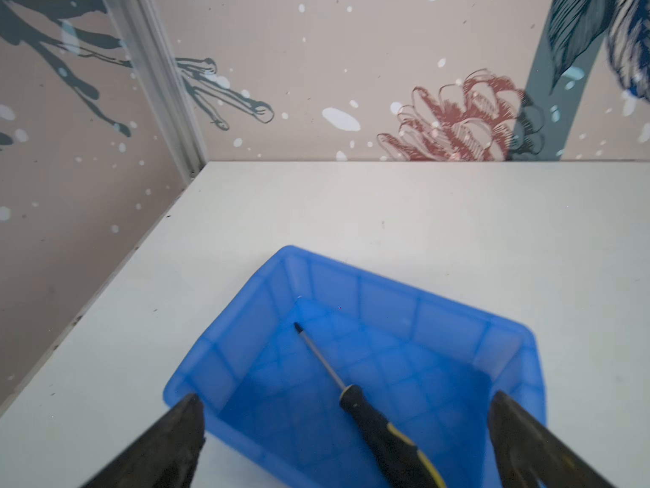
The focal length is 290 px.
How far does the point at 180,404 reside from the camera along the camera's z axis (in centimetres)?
8.9

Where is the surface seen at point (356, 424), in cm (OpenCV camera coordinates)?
(2.3, 11.8, 20.1)

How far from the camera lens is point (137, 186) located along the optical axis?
444mm

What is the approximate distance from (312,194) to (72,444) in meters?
0.323

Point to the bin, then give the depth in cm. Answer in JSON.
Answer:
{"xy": [377, 296], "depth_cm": 22.3}

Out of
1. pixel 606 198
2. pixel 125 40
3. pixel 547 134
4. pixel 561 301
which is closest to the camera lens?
pixel 561 301

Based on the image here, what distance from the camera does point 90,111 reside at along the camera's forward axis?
0.370 metres

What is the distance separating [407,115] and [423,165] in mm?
82

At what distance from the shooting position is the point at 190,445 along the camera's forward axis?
0.090m

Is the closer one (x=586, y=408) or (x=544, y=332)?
(x=586, y=408)

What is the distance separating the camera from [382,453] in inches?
6.76

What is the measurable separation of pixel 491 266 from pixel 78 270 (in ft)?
1.564

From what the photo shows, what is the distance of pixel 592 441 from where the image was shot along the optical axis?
0.593ft

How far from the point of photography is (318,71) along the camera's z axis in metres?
0.434

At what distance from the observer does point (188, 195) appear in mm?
437

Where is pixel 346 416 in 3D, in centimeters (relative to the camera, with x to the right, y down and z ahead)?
(1.6, 11.5, 20.5)

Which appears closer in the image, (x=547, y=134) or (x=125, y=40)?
(x=125, y=40)

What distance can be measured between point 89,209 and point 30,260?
0.266ft
